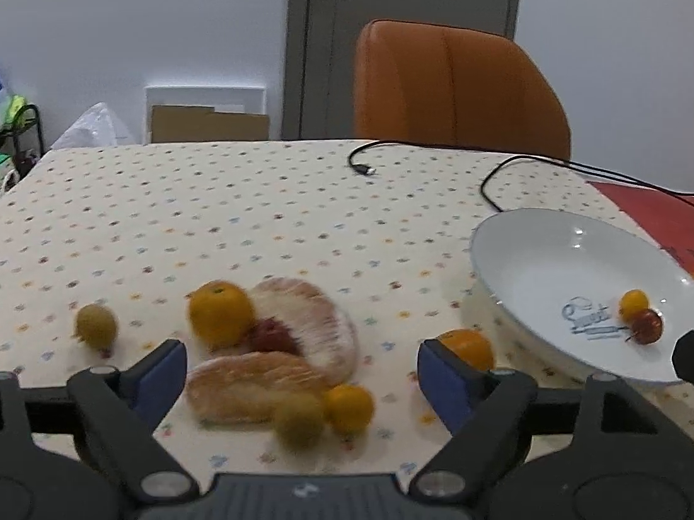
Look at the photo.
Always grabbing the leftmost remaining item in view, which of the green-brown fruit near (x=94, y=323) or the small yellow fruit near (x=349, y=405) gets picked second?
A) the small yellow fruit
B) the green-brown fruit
A
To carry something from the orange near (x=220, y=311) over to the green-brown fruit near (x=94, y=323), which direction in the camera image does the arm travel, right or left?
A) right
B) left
B
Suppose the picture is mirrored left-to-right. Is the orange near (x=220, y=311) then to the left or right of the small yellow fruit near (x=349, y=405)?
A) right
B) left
A
